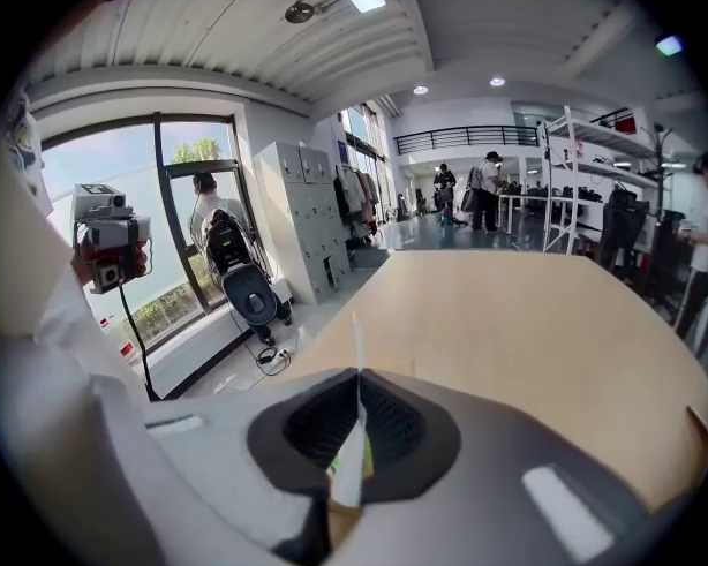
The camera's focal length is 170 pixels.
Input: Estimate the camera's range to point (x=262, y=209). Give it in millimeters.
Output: 1811 millimeters
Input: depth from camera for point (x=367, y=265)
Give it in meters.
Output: 2.980 meters
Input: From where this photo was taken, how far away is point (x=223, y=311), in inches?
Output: 61.0 inches
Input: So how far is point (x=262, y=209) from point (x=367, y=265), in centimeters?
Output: 183.2 centimeters
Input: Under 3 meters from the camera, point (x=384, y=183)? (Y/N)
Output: N
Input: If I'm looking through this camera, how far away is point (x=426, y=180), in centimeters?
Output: 476.2 centimeters
